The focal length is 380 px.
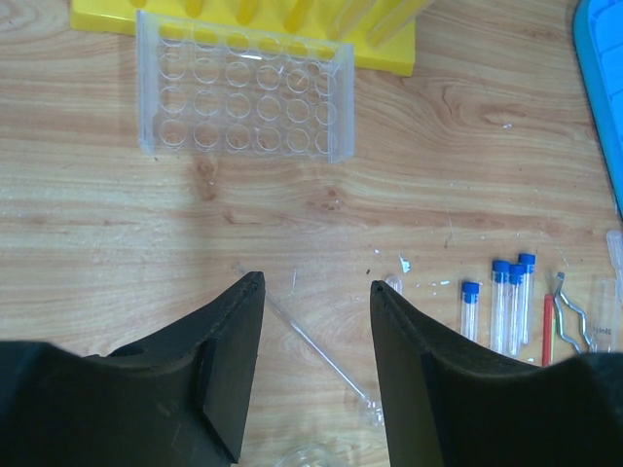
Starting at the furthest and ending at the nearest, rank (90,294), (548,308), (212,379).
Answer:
(548,308) → (90,294) → (212,379)

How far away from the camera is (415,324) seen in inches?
3.77

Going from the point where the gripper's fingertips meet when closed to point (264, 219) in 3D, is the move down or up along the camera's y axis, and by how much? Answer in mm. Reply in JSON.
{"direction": "up", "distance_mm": 31}

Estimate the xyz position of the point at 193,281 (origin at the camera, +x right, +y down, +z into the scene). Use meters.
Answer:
(-0.084, 0.030, 0.258)

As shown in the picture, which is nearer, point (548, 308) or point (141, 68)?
point (141, 68)

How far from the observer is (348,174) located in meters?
0.29

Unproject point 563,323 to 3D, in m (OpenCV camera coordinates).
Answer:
(0.238, 0.084, 0.365)

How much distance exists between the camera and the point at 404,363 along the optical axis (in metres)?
0.09

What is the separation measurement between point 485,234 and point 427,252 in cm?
6.1

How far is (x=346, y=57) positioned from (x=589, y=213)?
297mm

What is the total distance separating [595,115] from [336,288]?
31.2 centimetres

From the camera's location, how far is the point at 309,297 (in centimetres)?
28.5

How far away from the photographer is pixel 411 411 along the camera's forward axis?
80mm

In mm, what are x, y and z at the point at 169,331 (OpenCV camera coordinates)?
(-35, 22, 89)

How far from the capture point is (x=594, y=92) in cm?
36.3

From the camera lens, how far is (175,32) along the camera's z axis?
0.24m

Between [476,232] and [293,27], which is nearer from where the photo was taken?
[293,27]

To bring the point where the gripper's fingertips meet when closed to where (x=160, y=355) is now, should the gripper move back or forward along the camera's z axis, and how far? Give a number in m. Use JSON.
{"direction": "back", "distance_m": 0.079}

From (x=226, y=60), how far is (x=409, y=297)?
0.23 meters

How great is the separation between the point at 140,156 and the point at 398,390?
222mm

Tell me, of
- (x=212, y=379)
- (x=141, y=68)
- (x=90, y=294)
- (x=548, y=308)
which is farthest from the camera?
(x=548, y=308)

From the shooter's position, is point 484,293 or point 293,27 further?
point 484,293

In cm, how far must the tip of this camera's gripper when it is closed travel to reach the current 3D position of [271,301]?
13.3

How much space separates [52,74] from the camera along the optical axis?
0.747 ft

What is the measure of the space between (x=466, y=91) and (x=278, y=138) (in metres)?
0.17

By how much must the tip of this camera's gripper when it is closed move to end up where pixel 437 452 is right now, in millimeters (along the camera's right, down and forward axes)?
(22, 20, -82)

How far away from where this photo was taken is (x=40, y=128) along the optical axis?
0.744 ft
